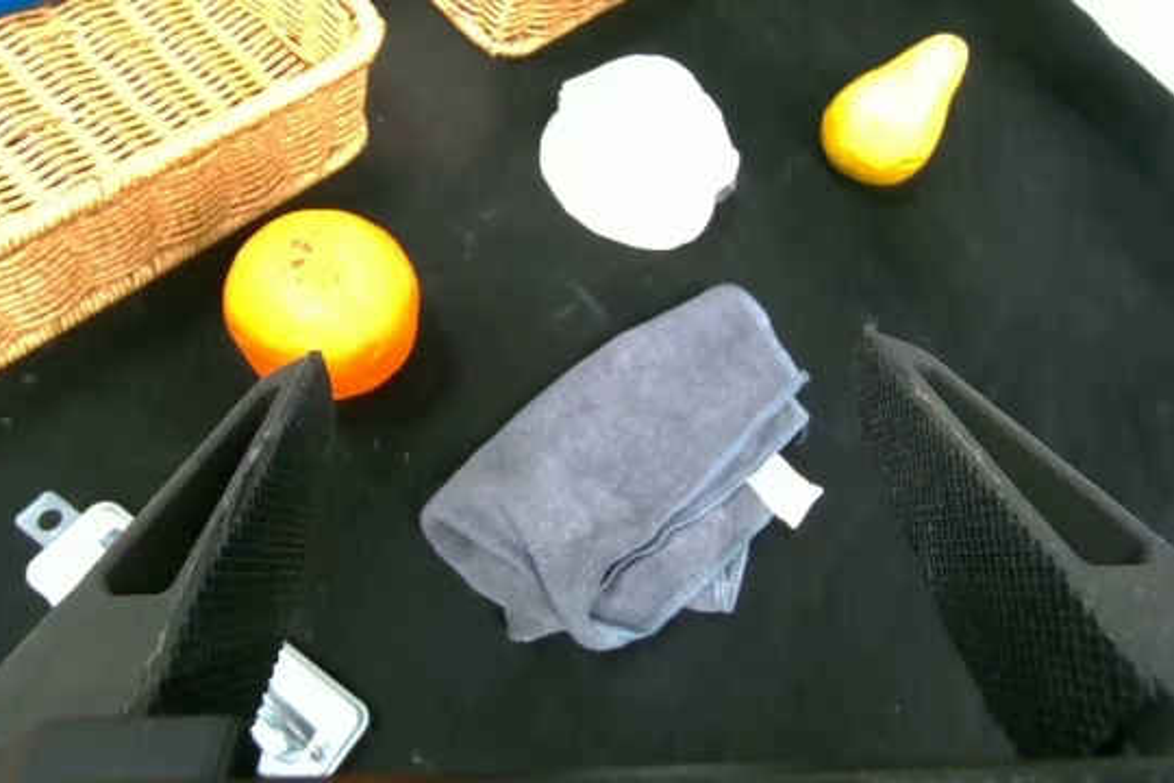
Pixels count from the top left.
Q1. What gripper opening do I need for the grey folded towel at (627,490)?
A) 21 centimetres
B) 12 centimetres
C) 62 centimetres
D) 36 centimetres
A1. B)

